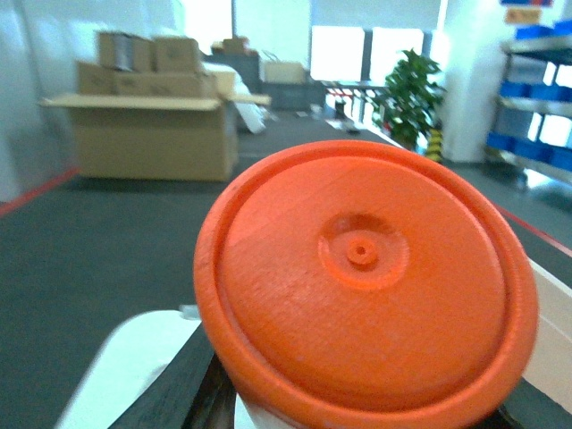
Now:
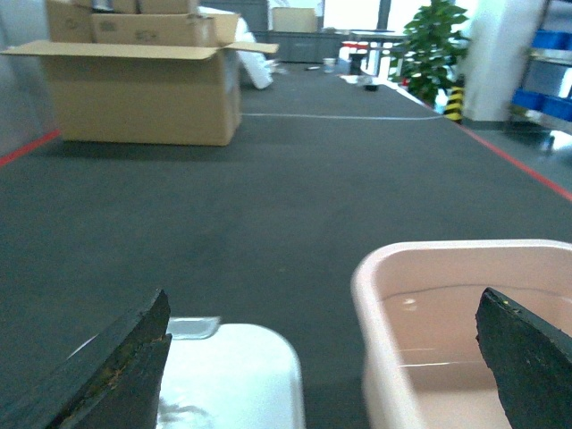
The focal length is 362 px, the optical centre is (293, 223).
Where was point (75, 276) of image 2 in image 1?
[105, 281]
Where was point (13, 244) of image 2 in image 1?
[51, 258]
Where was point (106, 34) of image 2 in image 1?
[126, 89]
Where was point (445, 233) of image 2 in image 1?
hidden
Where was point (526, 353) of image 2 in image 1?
on the gripper
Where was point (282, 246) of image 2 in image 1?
hidden
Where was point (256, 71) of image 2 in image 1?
[250, 117]
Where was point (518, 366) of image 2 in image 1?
on the gripper
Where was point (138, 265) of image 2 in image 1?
[156, 273]
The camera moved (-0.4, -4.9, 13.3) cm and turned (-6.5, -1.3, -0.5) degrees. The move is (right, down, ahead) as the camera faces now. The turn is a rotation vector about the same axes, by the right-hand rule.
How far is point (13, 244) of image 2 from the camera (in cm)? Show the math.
In image 1: (51, 258)
Lens distortion: small
Without the rotation = (51, 258) rotated by (6.5, 1.3, 0.5) degrees = (64, 215)
Shift in x = 64 - 13 = 51 px
Pixels from centre = 64 - 293 = -229 px
Depth = (focal length * move right - pixels from centre * move ahead) / shift = (362 * (-0.4) - (-229) * 13.3) / 51 = (-144.8 - (-3045.7)) / 51 = 2900.9 / 51 = 56.9 cm
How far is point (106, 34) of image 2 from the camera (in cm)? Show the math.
In image 1: (126, 89)
Lens distortion: small
Without the rotation = (126, 89) rotated by (6.5, 1.3, 0.5) degrees = (129, 40)
Shift in x = 129 - 106 = 23 px
Pixels from centre = 129 - 293 = -164 px
Depth = (focal length * move right - pixels from centre * move ahead) / shift = (362 * (-0.4) - (-164) * 13.3) / 23 = (-144.8 - (-2181.2)) / 23 = 2036.4 / 23 = 88.5 cm
